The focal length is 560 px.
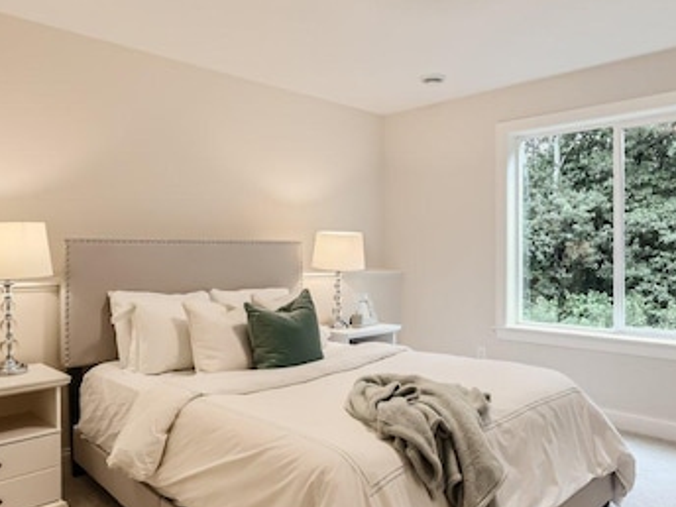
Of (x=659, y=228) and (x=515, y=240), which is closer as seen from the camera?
(x=659, y=228)

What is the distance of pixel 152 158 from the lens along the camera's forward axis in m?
3.55

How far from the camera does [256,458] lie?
1.74 metres

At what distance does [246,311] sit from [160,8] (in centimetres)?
163

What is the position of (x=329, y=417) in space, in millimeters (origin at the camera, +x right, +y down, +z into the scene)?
(-30, 575, 1921)

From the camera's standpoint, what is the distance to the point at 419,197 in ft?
16.2

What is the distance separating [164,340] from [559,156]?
317 cm

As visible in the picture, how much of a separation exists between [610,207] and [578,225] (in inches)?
9.9

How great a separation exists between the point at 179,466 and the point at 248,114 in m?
2.74

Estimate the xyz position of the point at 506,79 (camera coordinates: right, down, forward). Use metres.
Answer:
(1.24, -1.28, 4.16)

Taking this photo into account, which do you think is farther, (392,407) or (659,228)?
(659,228)

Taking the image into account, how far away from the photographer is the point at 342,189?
480cm

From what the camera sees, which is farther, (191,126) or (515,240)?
(515,240)

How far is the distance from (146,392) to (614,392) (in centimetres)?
310

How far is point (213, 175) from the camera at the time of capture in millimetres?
3861

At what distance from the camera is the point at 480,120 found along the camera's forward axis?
4.52 metres

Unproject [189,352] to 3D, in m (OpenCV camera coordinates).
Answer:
(-0.76, 0.52, 2.85)

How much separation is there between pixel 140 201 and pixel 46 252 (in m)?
0.92

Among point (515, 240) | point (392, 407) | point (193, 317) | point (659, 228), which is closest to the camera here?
point (392, 407)

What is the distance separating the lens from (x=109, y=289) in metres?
3.13

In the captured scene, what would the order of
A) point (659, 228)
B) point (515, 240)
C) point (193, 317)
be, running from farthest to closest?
point (515, 240) → point (659, 228) → point (193, 317)

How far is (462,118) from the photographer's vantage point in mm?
4631

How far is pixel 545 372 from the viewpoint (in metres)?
2.58
